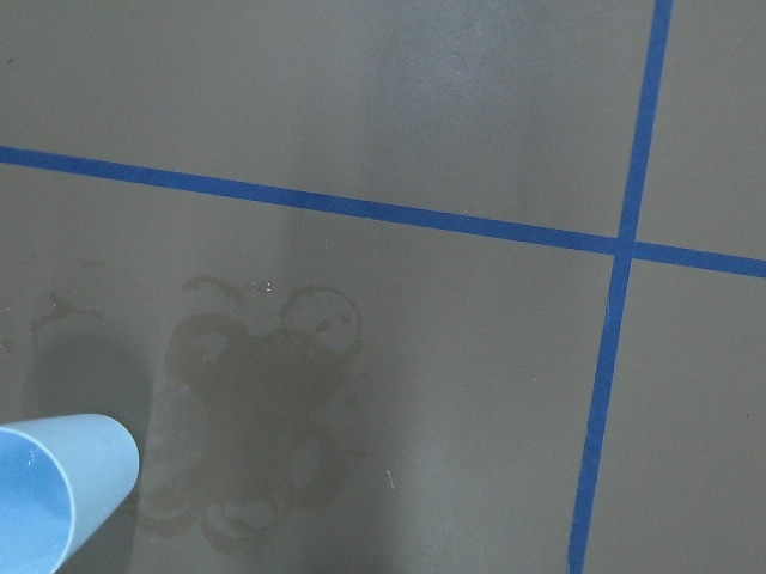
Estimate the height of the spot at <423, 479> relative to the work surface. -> It's 0.0 cm up.
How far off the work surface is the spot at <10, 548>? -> It's 6.1 cm up.
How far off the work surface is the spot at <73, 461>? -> It's 7.1 cm up.
